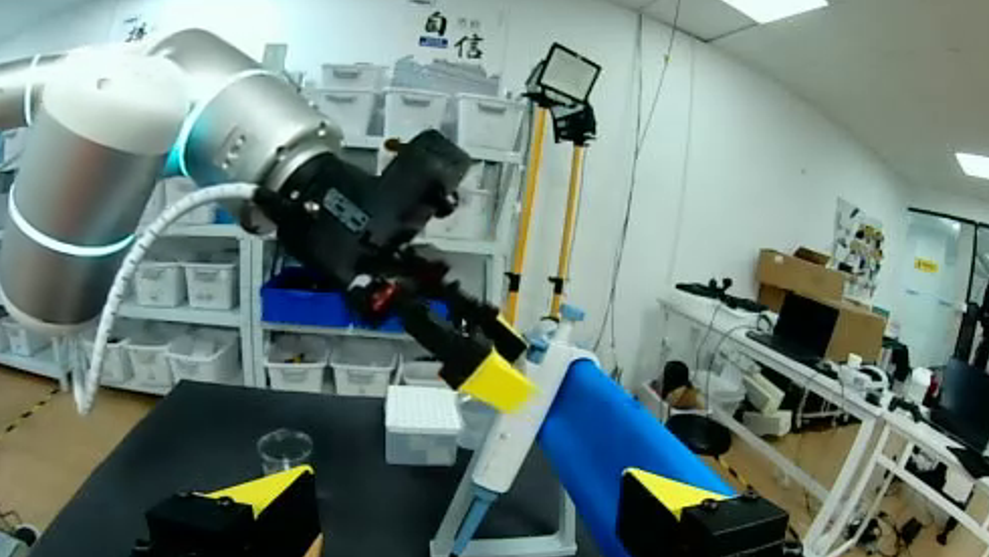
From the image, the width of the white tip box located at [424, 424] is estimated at 10.6 centimetres.
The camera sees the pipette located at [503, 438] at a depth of 28.9 centimetres.
